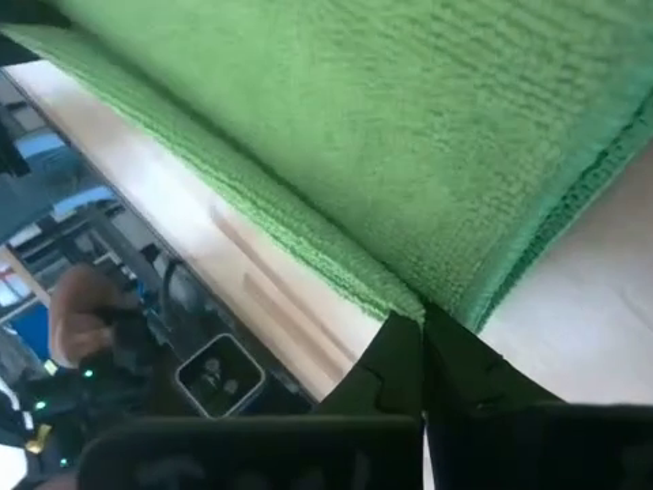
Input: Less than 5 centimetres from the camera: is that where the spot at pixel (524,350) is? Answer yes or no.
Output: No.
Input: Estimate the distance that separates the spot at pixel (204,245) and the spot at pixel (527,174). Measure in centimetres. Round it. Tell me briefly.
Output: Roughly 20 centimetres.
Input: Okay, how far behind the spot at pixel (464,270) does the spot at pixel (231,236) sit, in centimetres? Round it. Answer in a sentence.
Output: The spot at pixel (231,236) is 11 centimetres farther back.
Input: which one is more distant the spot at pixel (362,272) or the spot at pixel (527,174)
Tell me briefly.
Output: The spot at pixel (362,272).
